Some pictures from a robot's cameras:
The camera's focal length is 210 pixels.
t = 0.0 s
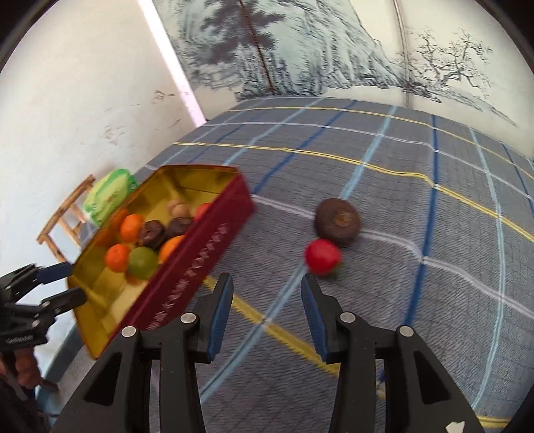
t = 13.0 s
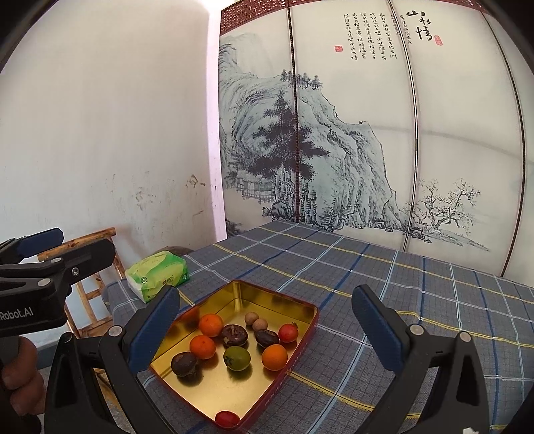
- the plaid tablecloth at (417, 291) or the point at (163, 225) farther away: the point at (163, 225)
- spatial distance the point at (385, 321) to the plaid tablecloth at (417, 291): 44.3 cm
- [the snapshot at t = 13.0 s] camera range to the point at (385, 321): 7.1 cm
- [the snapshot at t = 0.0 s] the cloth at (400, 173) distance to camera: 20.8 cm
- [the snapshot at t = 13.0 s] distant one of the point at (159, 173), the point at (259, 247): the point at (159, 173)
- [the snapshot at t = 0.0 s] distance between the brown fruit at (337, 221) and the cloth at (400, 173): 13.5 cm
